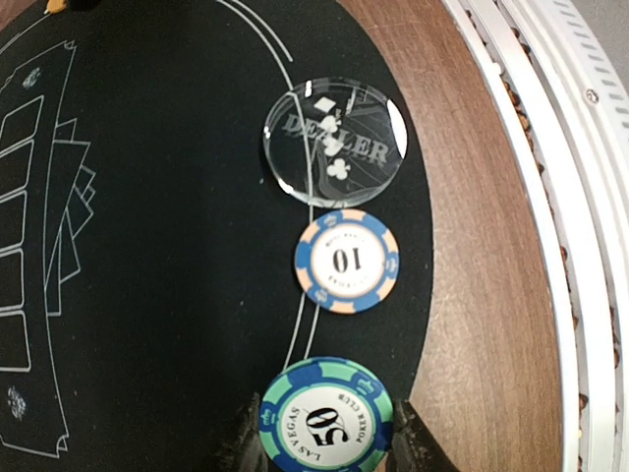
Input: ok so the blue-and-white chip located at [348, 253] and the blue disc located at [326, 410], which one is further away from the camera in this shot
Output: The blue-and-white chip.
